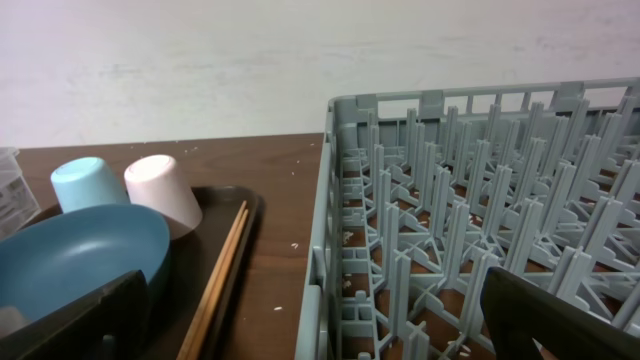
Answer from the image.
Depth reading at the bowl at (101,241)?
I'd say 36.1 cm.
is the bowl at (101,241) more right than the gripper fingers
no
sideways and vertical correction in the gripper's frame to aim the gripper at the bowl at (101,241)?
Move 24.3 cm to the left and 14.3 cm down.
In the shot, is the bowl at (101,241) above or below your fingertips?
In the shot, the bowl at (101,241) is above the fingertips.
